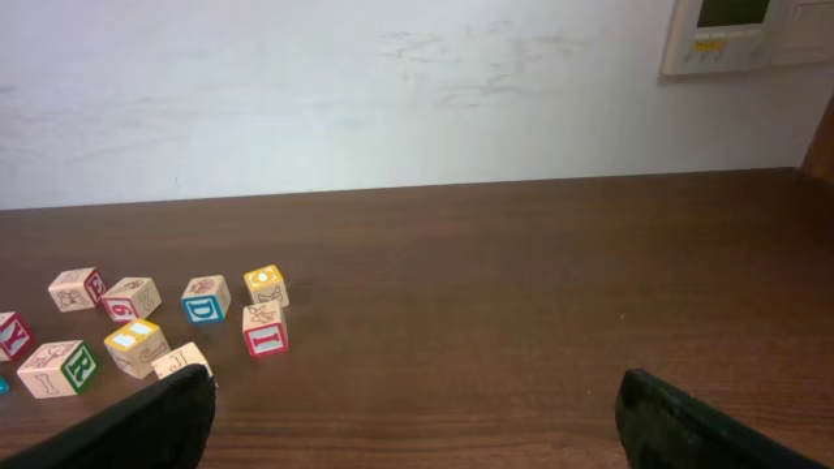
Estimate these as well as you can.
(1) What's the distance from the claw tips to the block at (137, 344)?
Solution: about 311 millimeters
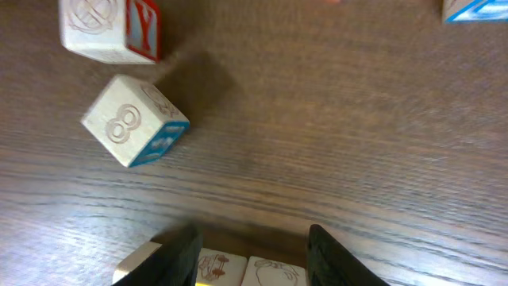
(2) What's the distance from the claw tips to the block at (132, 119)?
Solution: about 72 millimeters
